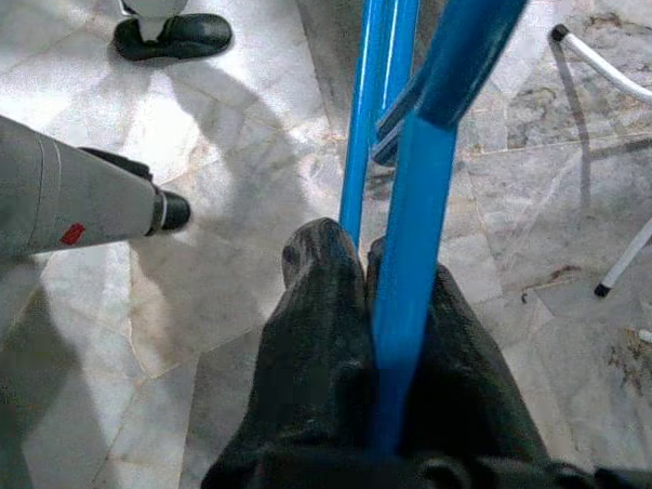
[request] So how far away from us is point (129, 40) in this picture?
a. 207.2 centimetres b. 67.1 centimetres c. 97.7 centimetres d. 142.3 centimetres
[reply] b.
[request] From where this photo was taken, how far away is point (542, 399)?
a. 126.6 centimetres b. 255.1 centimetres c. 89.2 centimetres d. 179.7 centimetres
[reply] c.
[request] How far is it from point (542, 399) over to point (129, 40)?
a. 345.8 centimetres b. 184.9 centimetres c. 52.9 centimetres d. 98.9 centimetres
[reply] d.
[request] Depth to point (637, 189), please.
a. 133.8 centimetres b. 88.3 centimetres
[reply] b.
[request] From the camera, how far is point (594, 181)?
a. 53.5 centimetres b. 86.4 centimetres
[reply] b.
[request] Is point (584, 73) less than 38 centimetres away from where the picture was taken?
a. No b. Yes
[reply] a.
